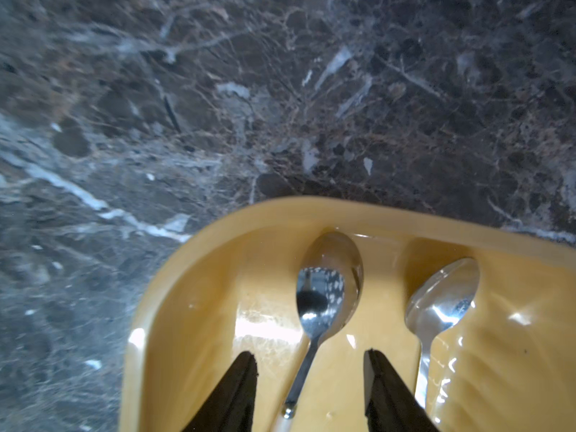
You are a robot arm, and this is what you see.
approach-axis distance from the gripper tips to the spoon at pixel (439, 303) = 2.9 cm
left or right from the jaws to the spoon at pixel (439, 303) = right
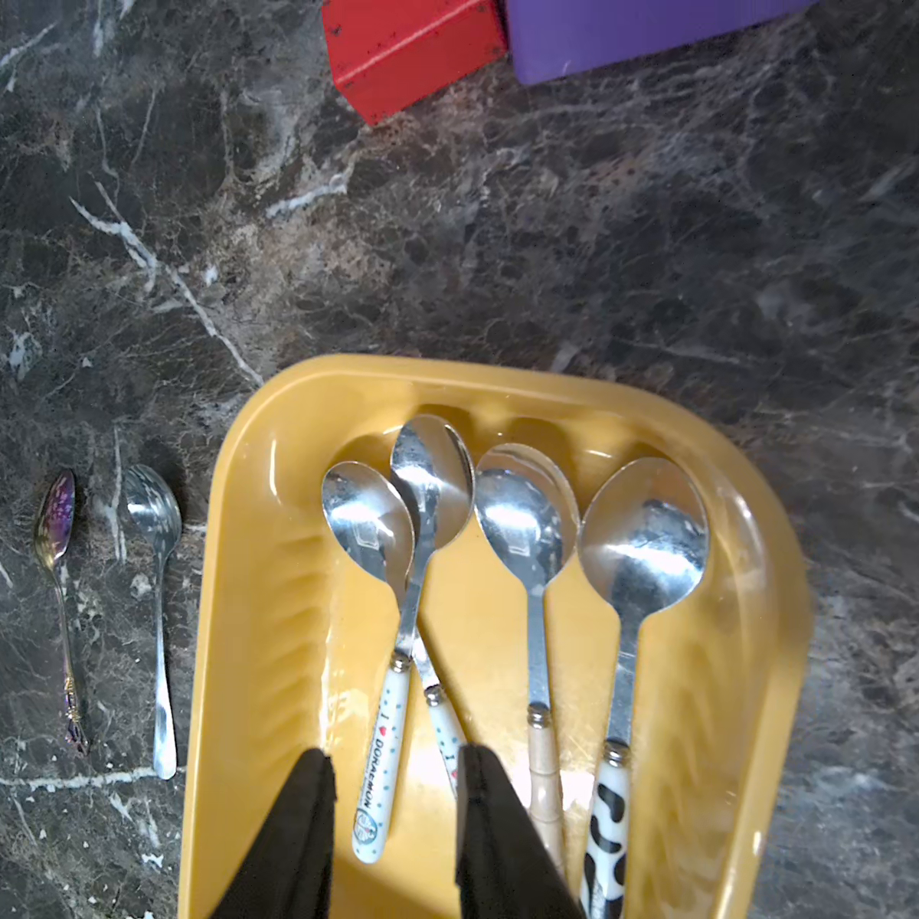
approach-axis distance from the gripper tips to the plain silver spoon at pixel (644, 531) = 7.3 cm
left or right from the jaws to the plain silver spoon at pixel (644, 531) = right
